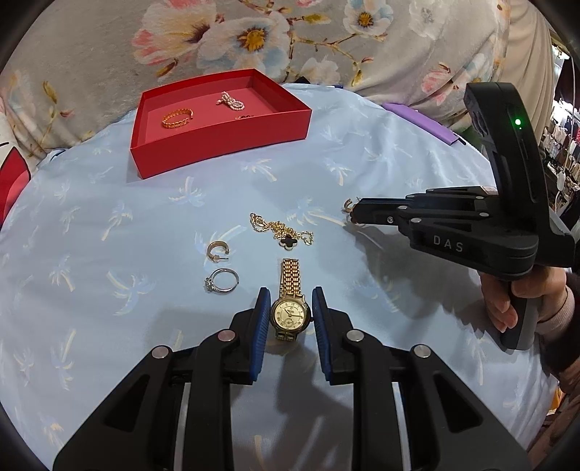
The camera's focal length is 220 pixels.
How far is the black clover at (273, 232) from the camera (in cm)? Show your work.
Physical size ~ 5.3 cm
Edges: (251, 225), (310, 244)
Size in the image = sqrt((310 - 251)**2 + (244 - 225)**2) = 62 px
Distance from the camera = focal length * physical size / size in the image = 220 * 5.3 / 62 = 18.8 cm
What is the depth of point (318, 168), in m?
0.27
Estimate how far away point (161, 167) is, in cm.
23.2
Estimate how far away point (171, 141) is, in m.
0.21
